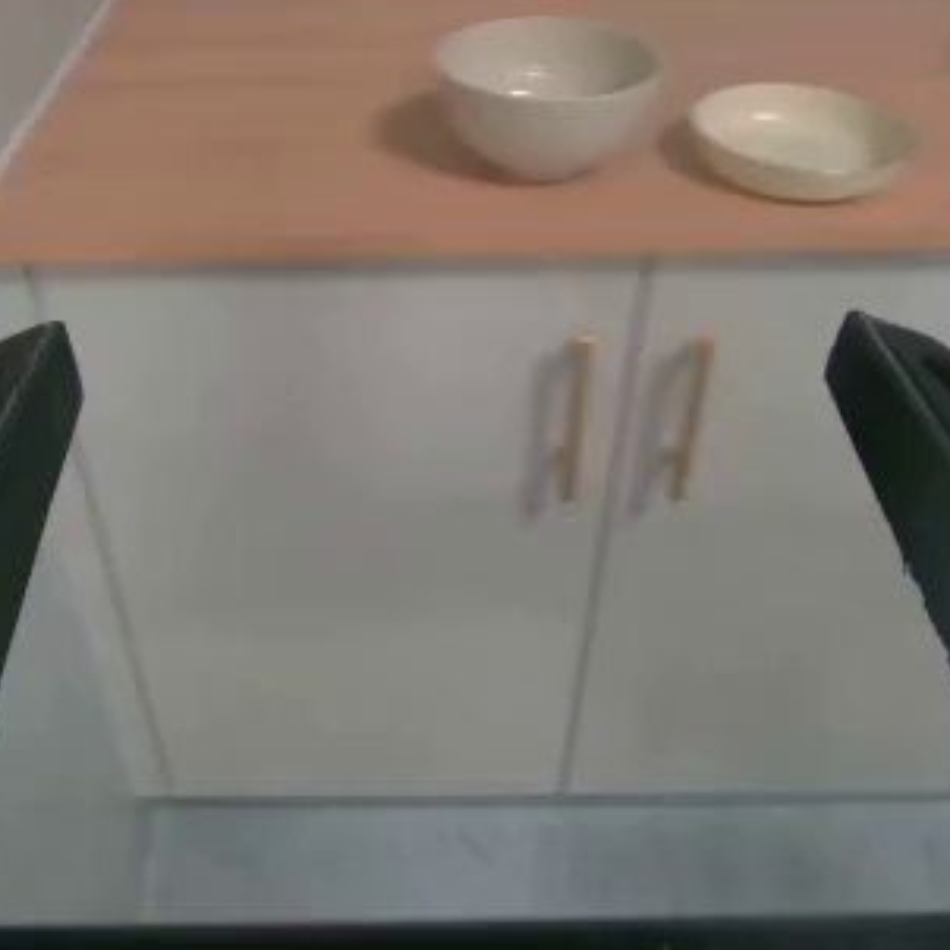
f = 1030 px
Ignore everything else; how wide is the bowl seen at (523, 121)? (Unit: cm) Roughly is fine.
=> 12 cm
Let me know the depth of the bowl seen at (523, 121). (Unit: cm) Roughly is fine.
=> 60 cm
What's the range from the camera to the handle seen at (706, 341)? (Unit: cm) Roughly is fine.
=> 66 cm
